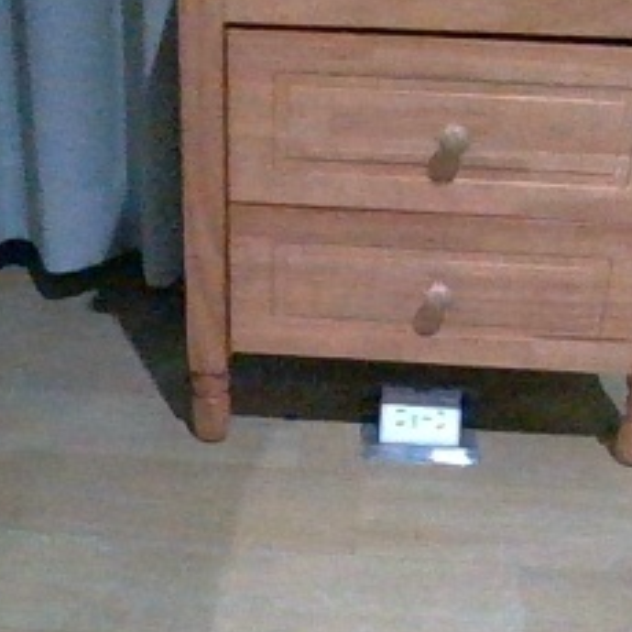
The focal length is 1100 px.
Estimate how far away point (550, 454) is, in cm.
109.1
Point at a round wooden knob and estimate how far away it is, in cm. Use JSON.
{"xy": [438, 298], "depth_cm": 95.7}
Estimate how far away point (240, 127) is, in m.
0.901
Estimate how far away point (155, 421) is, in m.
1.131
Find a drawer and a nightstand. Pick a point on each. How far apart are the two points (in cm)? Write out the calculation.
Drawer: at (397, 122), depth ≈ 88.8 cm
Nightstand: at (463, 94), depth ≈ 87.3 cm
Offset across the image ≈ 5.4 cm
Depth offset = 88.8 − 87.3 = 1.5 cm
Straight-line distance = √(offset across the image² + depth offset²) = √(5.4² + 1.5²) = 5.6 cm
